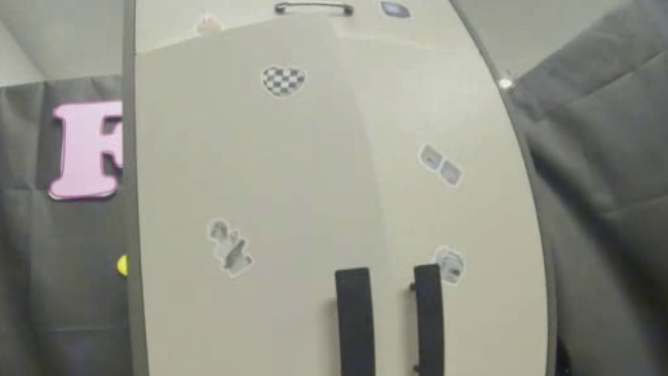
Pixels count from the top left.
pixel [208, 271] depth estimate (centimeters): 28.2
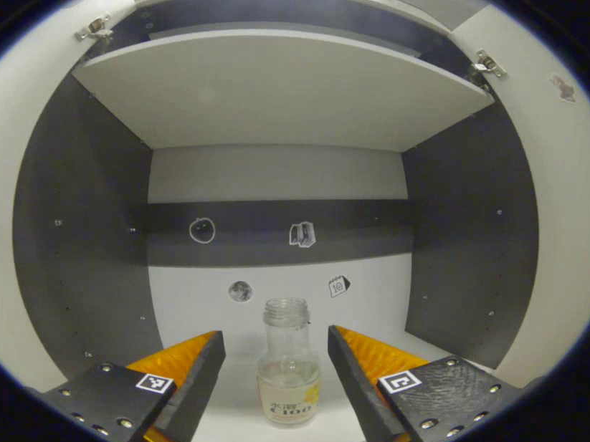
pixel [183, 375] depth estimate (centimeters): 8.2
